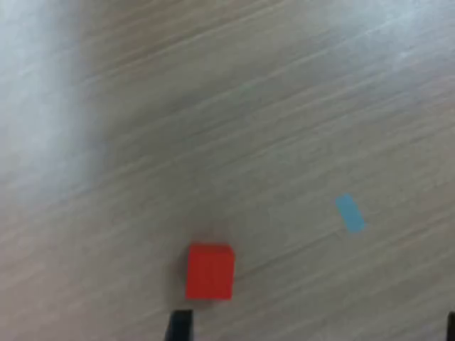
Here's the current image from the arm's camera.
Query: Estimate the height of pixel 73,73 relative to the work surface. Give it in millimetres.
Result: It's 0 mm up.
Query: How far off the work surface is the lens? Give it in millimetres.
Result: The camera is at 263 mm.
